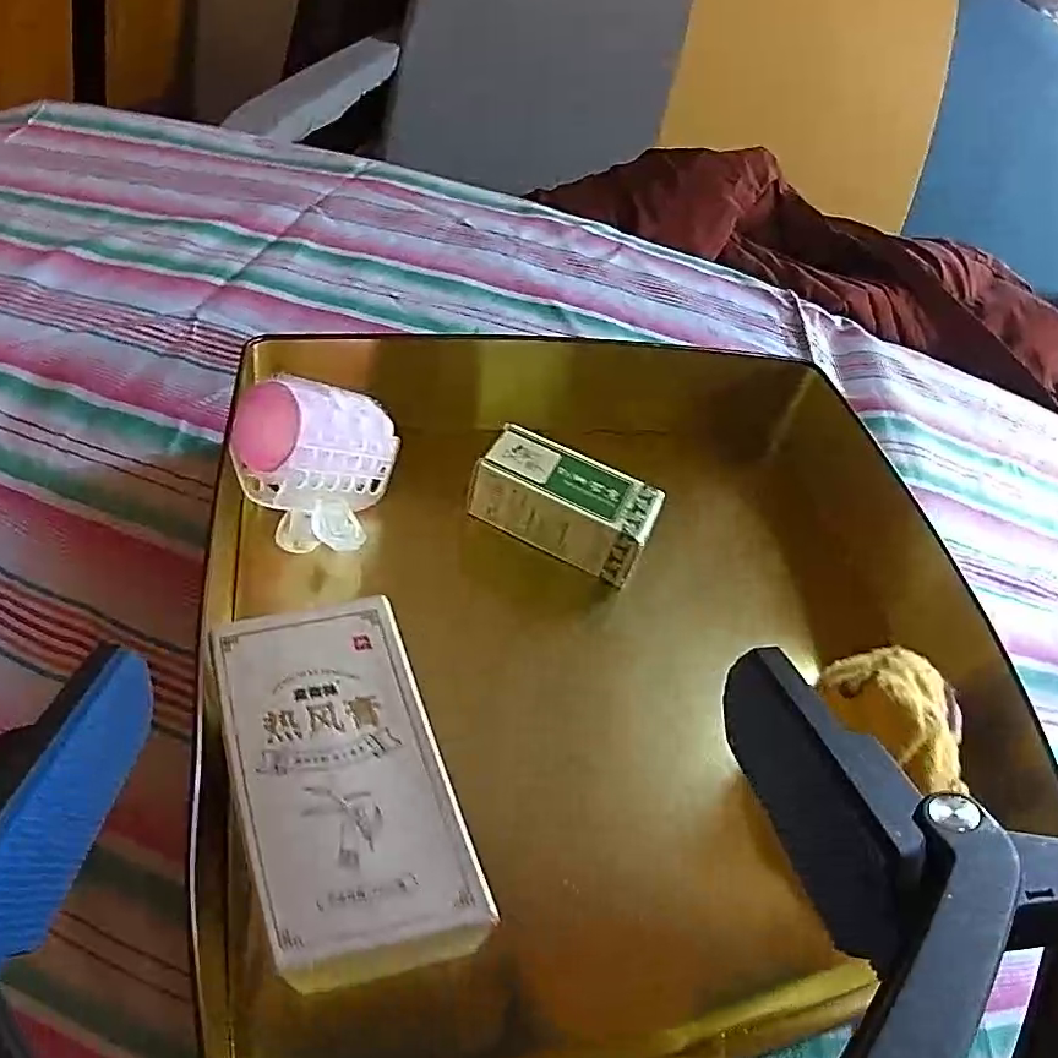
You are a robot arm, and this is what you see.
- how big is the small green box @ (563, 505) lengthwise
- 0.072 m
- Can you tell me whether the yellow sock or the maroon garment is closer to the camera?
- The yellow sock
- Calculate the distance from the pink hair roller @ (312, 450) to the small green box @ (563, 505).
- 0.099 m
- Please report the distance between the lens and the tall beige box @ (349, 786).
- 0.166 m
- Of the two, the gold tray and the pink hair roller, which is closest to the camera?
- The pink hair roller
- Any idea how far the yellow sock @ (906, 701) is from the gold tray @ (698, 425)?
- 0.195 m
